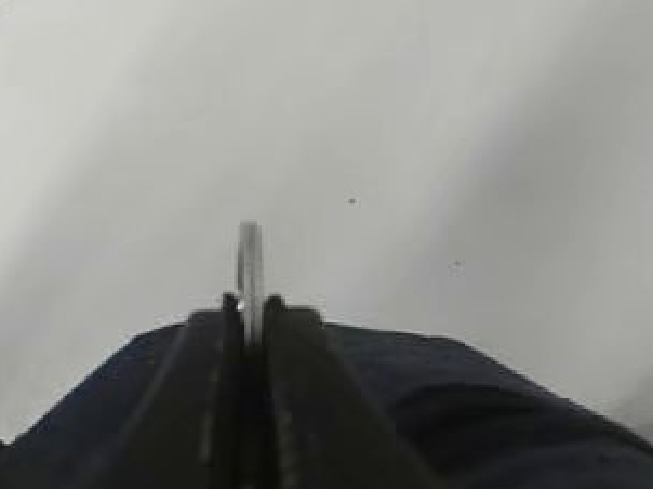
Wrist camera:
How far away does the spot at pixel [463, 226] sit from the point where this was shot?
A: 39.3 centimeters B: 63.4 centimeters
A

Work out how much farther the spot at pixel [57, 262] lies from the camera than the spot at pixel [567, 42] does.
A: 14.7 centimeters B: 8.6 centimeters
A

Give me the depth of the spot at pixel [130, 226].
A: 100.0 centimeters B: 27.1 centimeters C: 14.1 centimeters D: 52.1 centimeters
D

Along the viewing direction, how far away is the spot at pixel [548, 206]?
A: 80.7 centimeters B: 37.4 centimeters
B

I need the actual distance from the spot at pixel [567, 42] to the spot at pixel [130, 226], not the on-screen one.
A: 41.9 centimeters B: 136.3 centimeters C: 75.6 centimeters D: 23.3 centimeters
D

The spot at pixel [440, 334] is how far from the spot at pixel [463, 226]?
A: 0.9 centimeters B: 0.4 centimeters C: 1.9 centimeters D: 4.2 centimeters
D

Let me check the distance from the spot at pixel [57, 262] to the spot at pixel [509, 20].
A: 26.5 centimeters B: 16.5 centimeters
A

